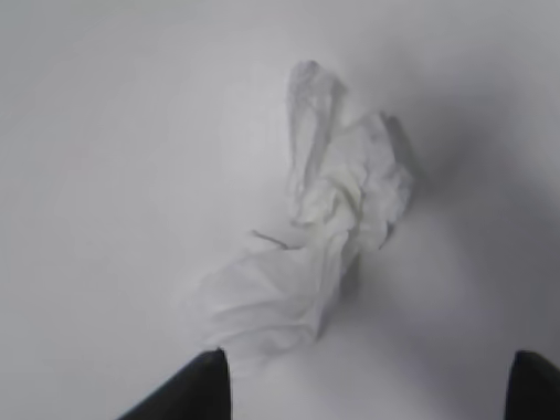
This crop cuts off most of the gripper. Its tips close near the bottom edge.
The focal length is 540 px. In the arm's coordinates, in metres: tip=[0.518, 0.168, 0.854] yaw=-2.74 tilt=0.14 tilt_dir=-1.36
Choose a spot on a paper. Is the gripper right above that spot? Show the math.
Paper: pixel (263, 304)
Going straight down, the gripper lands at: (355, 285)
Offset right in the image ≈ -0.035 m
Offset up in the image ≈ -0.006 m
Image right, in the arm's axes = (cos(yaw), sin(yaw)) = (cos(-2.74), sin(-2.74)) = (-0.920, -0.391)
Image up, in the arm's axes = (-sin(yaw), cos(yaw)) = (0.391, -0.920)
Move = offset right · image right + offset up · image up = -0.035 · (-0.920, -0.391) + (-0.006) · (0.391, -0.920) = (0.030, 0.019) m
New position = tip + move = (0.518, 0.168) + (0.030, 0.019) = (0.548, 0.187) m
Length of the move = √(0.030² + 0.019²) = 0.036 m
Lined up (within 0.02 m)? 0.036 ≥ 0.02, so no
